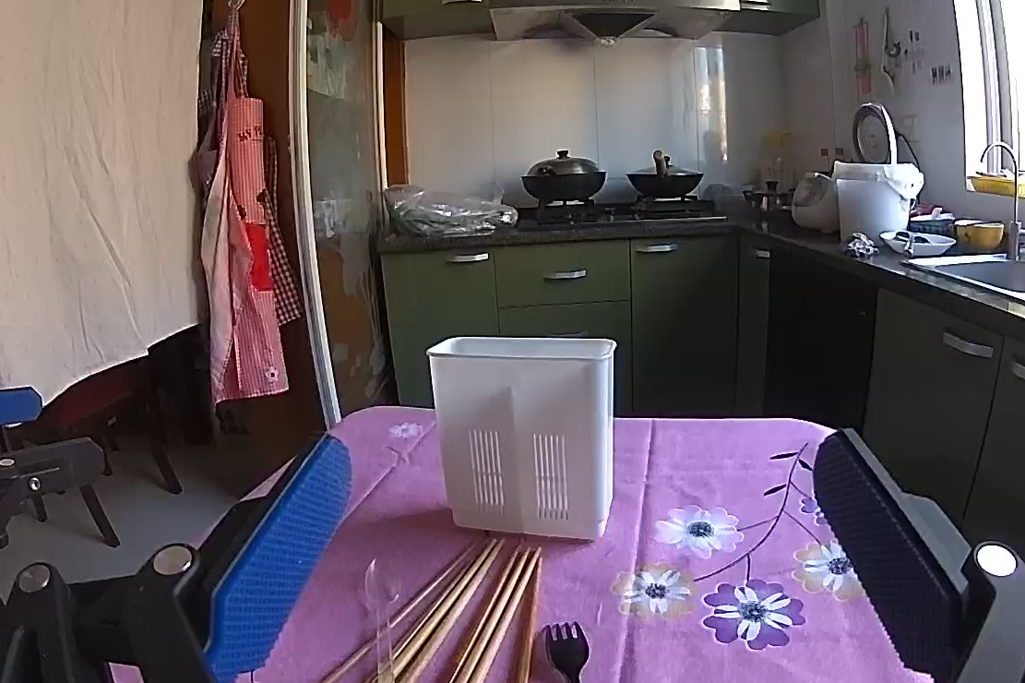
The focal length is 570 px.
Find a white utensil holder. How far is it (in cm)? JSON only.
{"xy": [525, 409], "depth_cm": 41.8}
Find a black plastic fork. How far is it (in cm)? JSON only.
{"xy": [566, 642], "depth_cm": 31.2}
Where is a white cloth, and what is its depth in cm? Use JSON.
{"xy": [115, 197], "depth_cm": 89.5}
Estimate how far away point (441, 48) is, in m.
2.294
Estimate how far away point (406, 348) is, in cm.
199.4
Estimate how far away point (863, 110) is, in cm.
163.3
